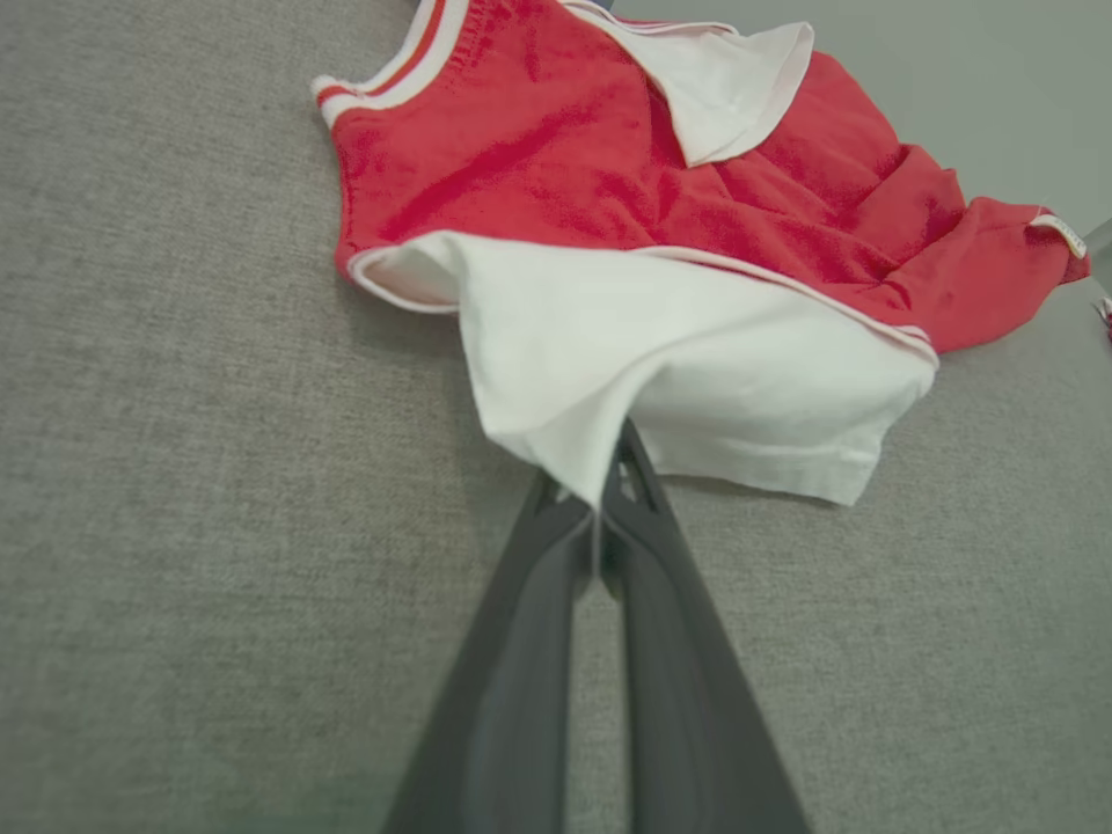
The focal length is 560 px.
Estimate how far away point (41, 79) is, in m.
0.13
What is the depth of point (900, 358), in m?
0.16
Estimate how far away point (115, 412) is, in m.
0.10
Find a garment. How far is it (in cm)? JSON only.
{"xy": [561, 131], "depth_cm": 17.9}
